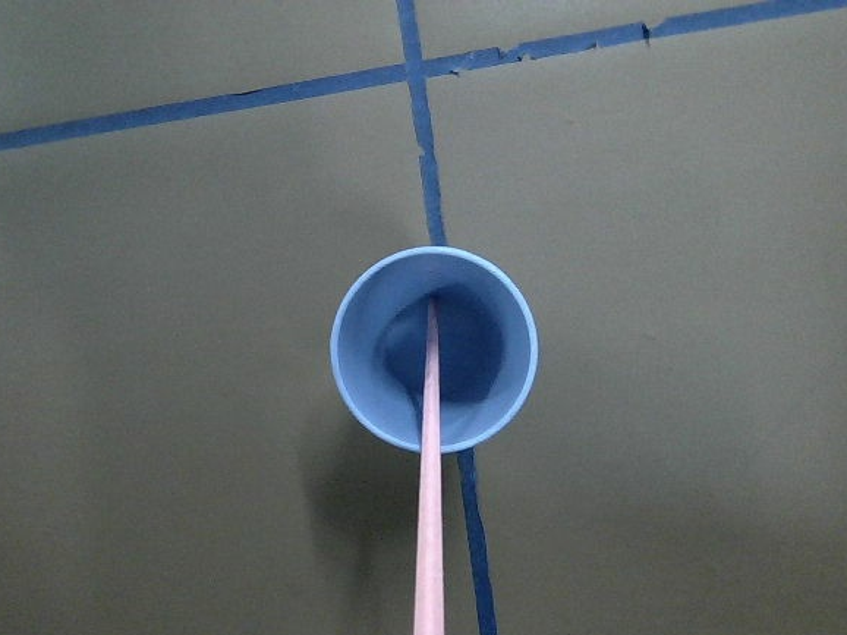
How wide is the blue cup at (488, 336) where the fingers would close on it?
8.3cm.
